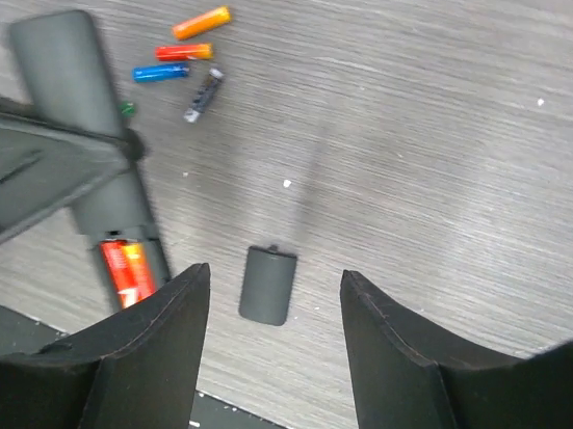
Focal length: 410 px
Would the gripper still be short of the orange battery located at (215,17) after advancing 11 cm in the direction it points? -> yes
Can you confirm the jaws are lined up with the red battery located at (119,266) to within 5 cm? -> no
The dark battery located at (204,97): still ahead of the fingertips after they advance 10 cm in the direction they face? -> yes
Sideways, where's the orange battery located at (215,17) compared to the fingertips (cm)? -> 4.4 cm left
